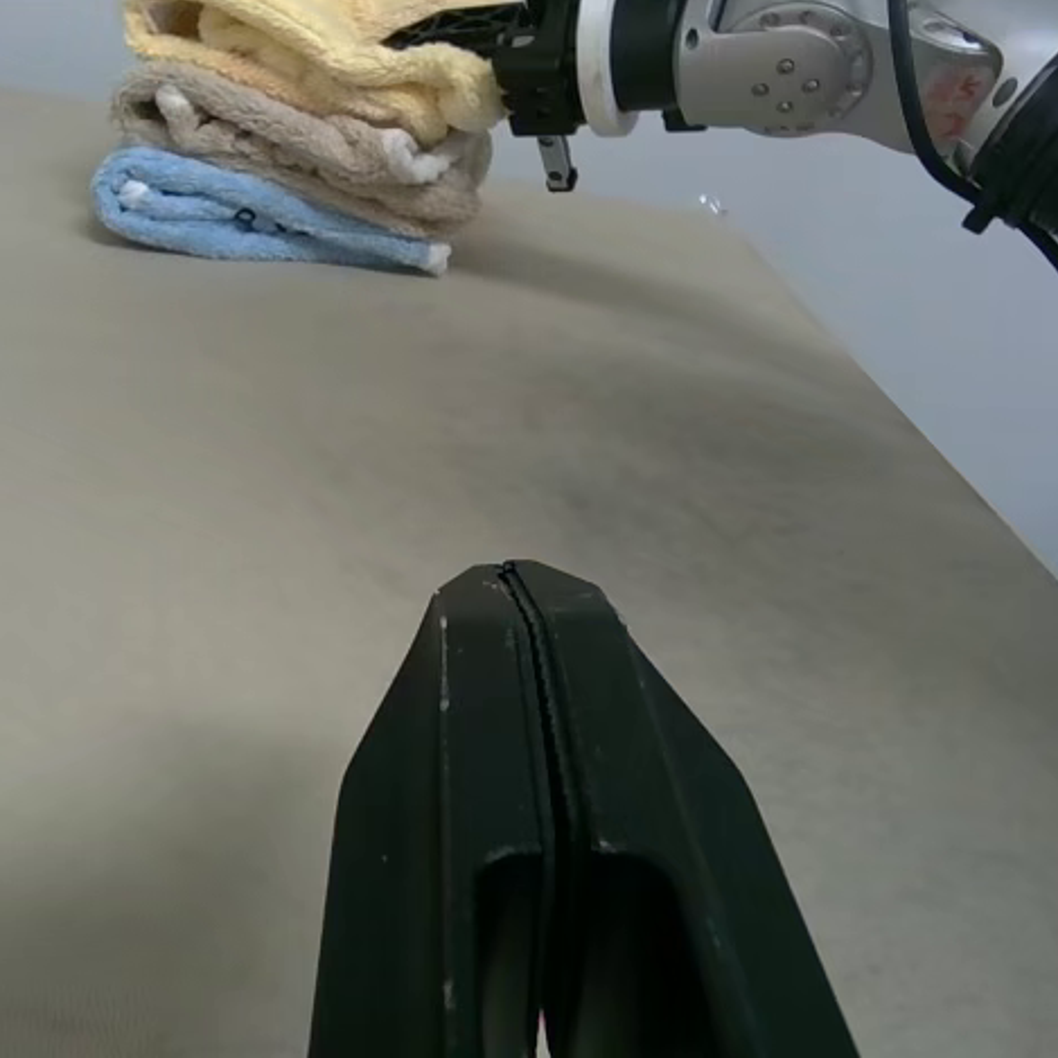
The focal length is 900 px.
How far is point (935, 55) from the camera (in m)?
0.284
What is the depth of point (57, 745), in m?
0.160
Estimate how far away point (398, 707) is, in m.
0.076
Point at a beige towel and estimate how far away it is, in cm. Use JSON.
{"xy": [348, 165], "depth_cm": 37.3}
